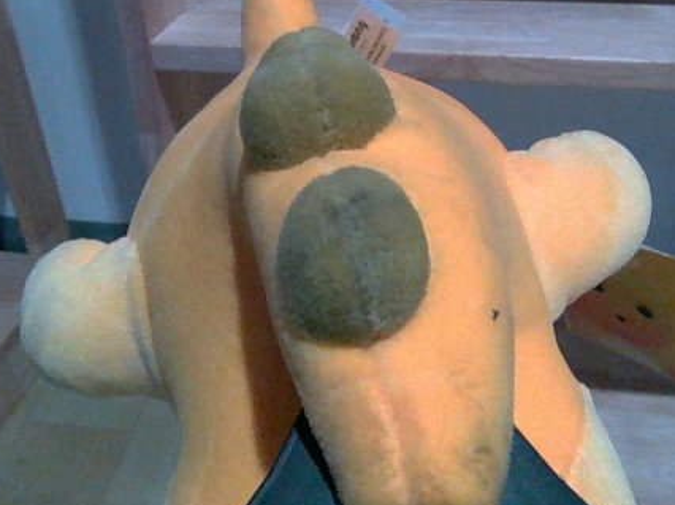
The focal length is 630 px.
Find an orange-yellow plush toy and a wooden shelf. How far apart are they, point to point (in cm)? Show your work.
Orange-yellow plush toy: pixel (362, 284), depth ~ 6.3 cm
Wooden shelf: pixel (615, 45), depth ~ 35.9 cm
Offset in the image plane ~ 18.6 cm
Depth offset = 35.9 - 6.3 = 29.6 cm
Distance = sqrt(offset in the image plane**2 + depth offset**2) = sqrt(18.6**2 + 29.6**2) = 35.0 cm
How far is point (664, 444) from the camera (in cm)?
62.0
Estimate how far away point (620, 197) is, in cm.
16.6
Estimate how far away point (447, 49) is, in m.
0.35
